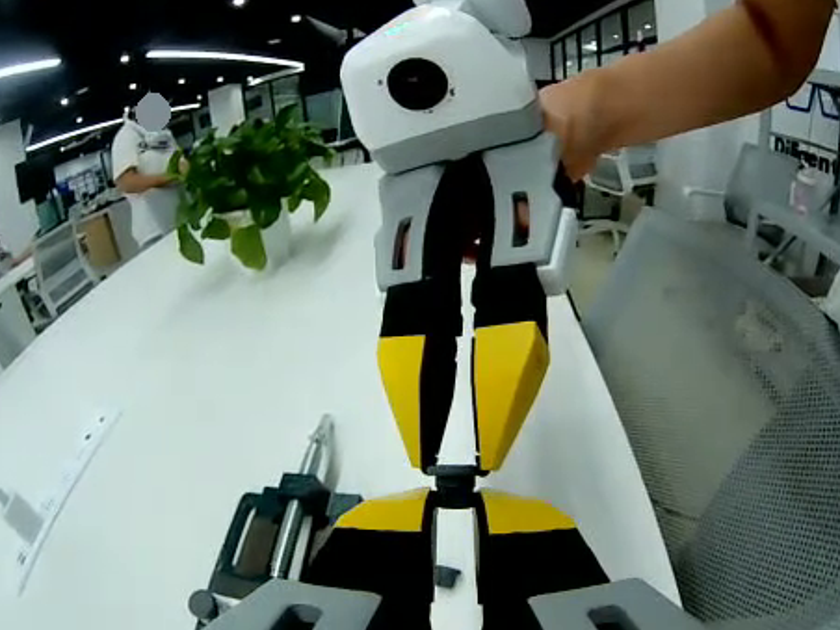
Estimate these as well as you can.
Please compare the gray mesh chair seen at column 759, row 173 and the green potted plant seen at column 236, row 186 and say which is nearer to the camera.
the green potted plant
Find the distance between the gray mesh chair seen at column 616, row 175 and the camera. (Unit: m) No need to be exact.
around 2.03 m
